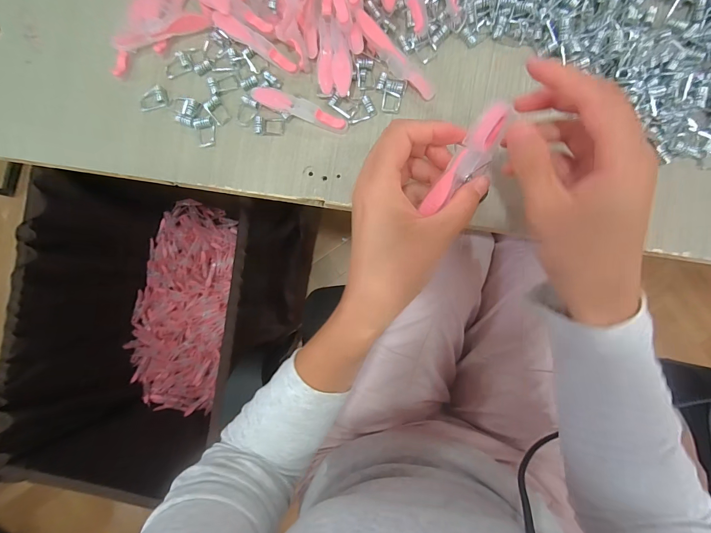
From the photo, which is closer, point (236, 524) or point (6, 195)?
point (236, 524)

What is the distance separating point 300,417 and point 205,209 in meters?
0.899

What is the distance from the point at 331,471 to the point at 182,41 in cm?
43.2

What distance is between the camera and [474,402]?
0.406 metres

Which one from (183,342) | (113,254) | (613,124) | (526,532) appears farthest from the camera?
(183,342)

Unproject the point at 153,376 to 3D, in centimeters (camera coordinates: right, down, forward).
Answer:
(-56.9, 31.1, 95.8)

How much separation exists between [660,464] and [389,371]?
21.6 centimetres

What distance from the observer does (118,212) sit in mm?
876

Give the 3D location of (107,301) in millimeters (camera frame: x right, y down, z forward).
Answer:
(-638, 89, 878)

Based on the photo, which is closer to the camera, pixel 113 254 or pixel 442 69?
pixel 442 69

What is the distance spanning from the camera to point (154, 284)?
3.254 ft

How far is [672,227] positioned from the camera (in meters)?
0.245

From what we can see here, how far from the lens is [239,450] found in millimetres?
260

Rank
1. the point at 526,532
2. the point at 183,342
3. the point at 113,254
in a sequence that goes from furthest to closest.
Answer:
the point at 183,342
the point at 113,254
the point at 526,532

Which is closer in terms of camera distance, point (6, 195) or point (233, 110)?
point (233, 110)

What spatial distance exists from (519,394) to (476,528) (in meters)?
0.173

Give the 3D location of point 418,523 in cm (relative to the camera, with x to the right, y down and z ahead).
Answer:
(3.8, 15.4, 20.4)

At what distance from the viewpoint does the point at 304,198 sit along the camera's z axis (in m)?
0.271

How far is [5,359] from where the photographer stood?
0.655 m

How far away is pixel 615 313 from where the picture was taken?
0.178 m

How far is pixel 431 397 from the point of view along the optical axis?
393mm

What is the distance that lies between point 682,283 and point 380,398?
3.337ft

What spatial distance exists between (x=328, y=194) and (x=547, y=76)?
157 mm
